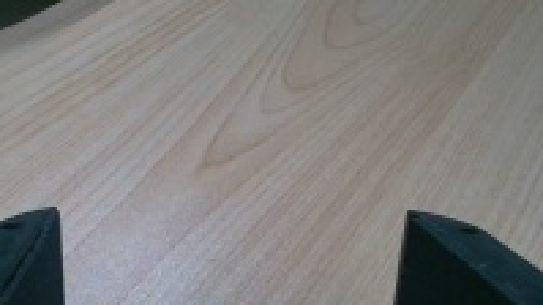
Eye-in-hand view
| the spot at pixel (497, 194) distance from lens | 7.2 in |
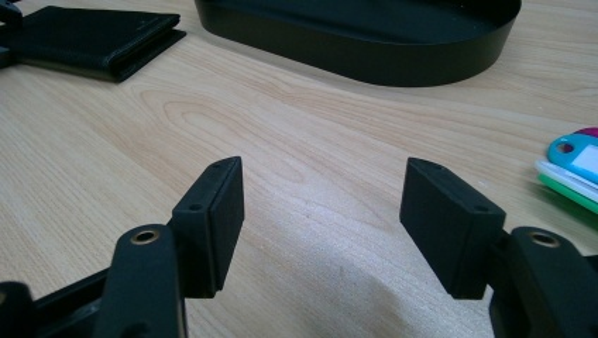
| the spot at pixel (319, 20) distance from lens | 11.4 in |
